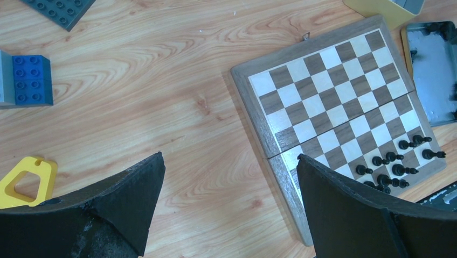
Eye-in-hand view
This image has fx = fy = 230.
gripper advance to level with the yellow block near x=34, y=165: 0.068 m
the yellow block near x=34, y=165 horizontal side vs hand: Left
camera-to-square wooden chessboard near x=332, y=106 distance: 0.363 m
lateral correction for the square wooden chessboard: Right
